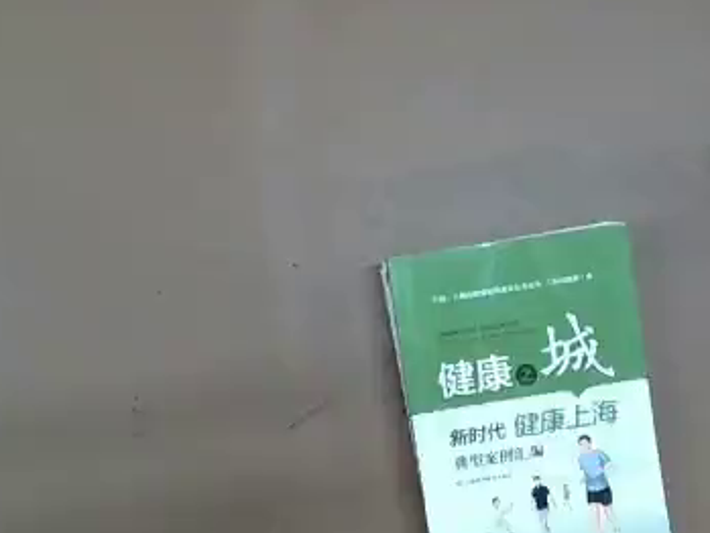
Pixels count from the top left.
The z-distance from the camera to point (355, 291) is 600 millimeters.
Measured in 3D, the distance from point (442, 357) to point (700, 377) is 210 millimeters.
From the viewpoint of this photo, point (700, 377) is 593 millimeters away.
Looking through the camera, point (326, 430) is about 595 millimeters away.
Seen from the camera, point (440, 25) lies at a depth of 609 millimeters.
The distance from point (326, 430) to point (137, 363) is 152 millimeters.
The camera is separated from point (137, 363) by 601 millimeters.
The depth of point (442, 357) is 555 millimeters.
